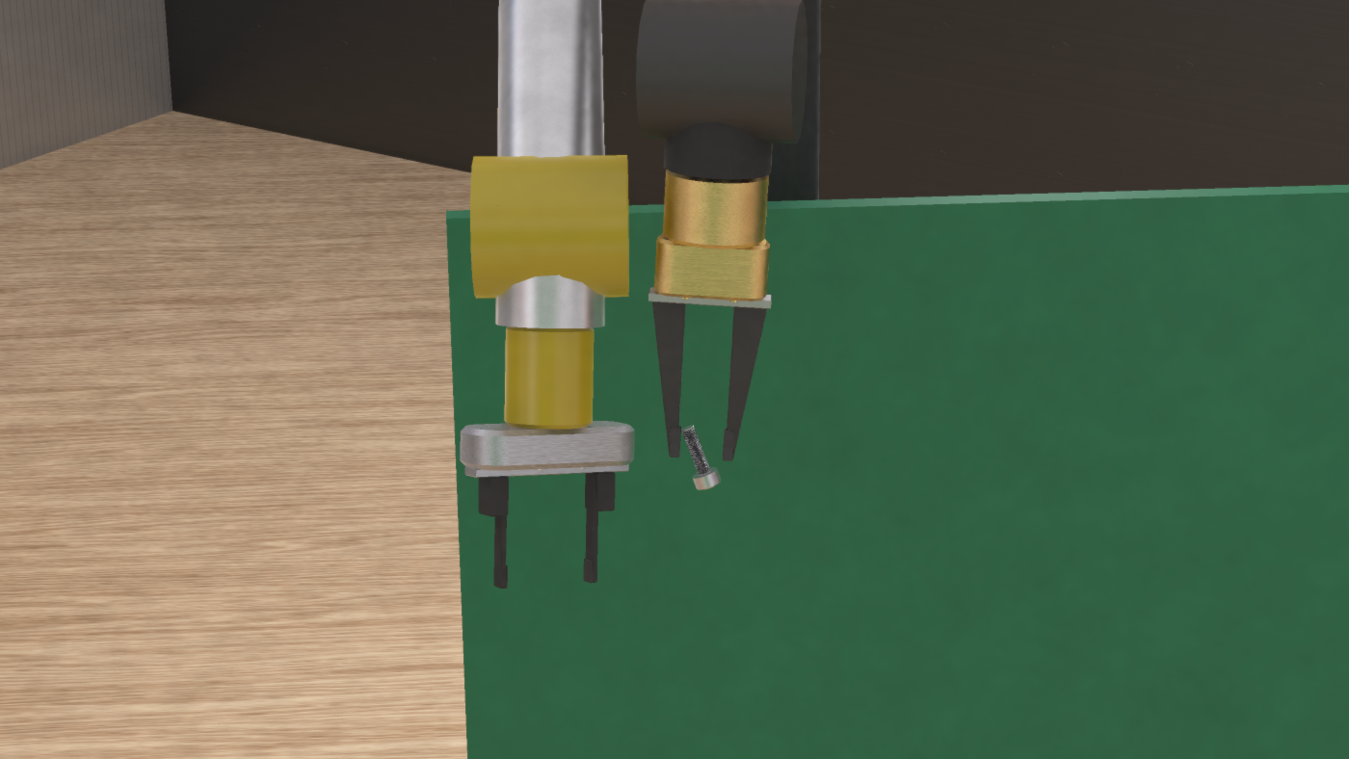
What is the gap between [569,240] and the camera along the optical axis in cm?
200.9

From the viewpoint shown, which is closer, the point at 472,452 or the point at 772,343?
the point at 472,452

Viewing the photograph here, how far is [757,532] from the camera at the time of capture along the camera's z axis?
2418mm

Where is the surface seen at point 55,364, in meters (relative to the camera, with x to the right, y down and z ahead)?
(-1.214, -0.029, 5.666)

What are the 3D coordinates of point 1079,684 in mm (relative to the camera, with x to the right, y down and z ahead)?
(349, 263, 2492)

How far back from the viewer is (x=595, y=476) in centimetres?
208.3

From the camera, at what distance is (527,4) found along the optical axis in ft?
7.044

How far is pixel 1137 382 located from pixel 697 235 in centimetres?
55.1

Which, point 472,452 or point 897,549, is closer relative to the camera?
point 472,452

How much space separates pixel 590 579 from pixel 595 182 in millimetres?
291

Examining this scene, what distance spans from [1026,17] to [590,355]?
3917mm

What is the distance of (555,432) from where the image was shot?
2.042 meters

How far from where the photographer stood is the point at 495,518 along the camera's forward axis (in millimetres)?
2058

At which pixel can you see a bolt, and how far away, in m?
(704, 473), 2.067 m

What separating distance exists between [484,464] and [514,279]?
0.131 metres

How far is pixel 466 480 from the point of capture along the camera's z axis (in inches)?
93.82

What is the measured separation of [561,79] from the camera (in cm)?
209.5

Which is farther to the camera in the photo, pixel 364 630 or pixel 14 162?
pixel 14 162
